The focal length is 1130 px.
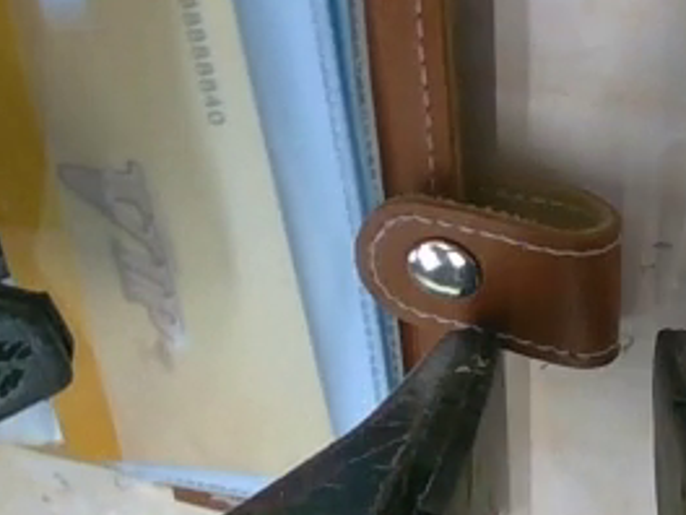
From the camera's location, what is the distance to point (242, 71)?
151mm

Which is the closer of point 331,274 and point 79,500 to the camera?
point 331,274

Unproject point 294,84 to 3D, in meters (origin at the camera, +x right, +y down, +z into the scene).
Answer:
(-0.005, -0.022, 0.147)

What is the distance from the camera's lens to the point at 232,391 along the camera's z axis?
17.6 centimetres

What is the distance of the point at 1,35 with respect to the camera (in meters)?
0.169

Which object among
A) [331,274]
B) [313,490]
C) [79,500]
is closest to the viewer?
[313,490]

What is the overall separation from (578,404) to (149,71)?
2.95 inches

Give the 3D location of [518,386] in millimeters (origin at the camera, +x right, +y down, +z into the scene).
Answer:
(26, 19, 165)

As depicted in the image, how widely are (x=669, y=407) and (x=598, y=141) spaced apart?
0.132ft

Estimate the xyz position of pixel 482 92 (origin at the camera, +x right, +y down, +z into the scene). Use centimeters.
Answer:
(1.9, -2.2, 15.0)

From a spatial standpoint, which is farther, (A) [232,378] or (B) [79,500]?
(B) [79,500]

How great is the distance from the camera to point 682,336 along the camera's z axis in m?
0.133

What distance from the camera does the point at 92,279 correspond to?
0.591 feet

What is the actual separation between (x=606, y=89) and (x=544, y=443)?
0.183ft

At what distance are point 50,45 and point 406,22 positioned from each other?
54 mm

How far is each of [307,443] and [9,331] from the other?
0.045 metres

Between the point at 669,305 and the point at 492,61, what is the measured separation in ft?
0.133

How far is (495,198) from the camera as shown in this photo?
0.154m

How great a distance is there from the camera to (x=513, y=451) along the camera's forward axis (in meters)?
0.170

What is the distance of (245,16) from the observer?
14.7 centimetres

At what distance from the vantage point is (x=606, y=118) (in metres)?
0.142

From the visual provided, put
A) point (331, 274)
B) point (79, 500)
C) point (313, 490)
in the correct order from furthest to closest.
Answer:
point (79, 500) → point (331, 274) → point (313, 490)
